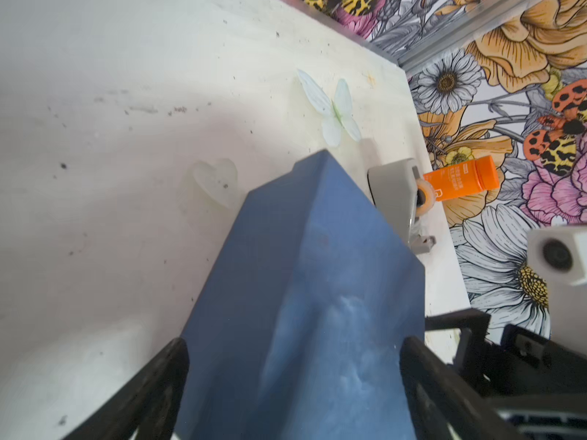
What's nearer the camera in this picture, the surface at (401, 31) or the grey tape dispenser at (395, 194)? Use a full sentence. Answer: In the depth comparison of the surface at (401, 31) and the grey tape dispenser at (395, 194), the closer one is the grey tape dispenser at (395, 194).
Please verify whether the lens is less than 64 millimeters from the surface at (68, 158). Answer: No.
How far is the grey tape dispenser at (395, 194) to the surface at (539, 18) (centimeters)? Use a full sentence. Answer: Going straight from the grey tape dispenser at (395, 194) to the surface at (539, 18) covers 46.7 centimeters.
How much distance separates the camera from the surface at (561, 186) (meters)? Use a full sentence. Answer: Along the camera's viewing axis, the surface at (561, 186) is 0.464 meters out.
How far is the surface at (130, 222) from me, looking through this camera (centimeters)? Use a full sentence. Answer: In this image, the depth of the surface at (130, 222) is roughly 13.0 centimeters.
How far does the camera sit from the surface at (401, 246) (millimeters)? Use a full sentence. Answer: The estimated depth of the surface at (401, 246) from the camera is 173 millimeters.
